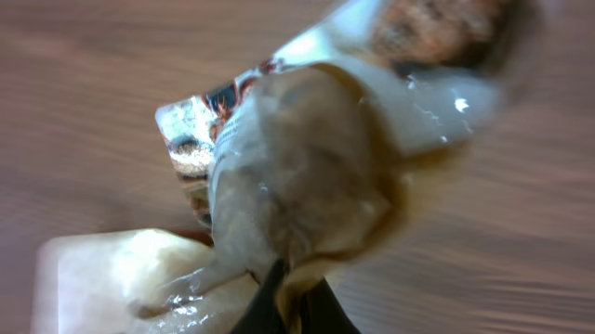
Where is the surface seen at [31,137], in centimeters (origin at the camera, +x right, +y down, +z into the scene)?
(-14.1, -1.5, 15.9)

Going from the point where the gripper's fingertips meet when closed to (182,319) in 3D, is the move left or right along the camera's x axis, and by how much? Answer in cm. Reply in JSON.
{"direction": "left", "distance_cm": 5.6}

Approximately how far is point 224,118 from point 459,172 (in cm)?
11.0

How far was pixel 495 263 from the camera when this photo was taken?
136 mm

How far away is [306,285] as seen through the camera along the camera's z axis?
0.075 metres

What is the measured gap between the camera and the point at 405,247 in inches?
5.52

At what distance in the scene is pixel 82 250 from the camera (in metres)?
0.158

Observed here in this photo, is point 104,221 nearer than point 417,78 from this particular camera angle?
No

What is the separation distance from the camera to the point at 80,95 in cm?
15.5

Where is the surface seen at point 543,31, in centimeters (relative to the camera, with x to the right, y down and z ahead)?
(10.7, -5.8, 12.8)

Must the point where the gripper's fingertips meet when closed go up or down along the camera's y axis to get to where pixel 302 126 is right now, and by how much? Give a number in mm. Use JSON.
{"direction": "up", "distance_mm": 52}

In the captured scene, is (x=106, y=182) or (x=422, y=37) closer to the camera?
(x=422, y=37)

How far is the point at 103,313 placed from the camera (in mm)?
159

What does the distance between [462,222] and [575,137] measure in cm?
5.9

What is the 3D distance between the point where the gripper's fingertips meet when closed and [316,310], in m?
0.033

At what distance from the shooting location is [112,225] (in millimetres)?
157

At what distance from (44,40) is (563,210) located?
0.264 metres

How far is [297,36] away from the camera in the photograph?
13.9 cm

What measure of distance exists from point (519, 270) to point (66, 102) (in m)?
0.236

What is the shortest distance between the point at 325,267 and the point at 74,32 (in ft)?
0.568

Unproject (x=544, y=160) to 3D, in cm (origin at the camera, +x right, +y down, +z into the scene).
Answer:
(11.0, -0.2, 13.1)

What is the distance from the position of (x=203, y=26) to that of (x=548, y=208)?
0.588 ft

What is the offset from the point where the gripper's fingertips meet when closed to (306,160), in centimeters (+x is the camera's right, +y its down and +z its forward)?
(0.5, -3.7, 3.5)

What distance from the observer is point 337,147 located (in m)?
0.131

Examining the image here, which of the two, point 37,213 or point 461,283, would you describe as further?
point 37,213
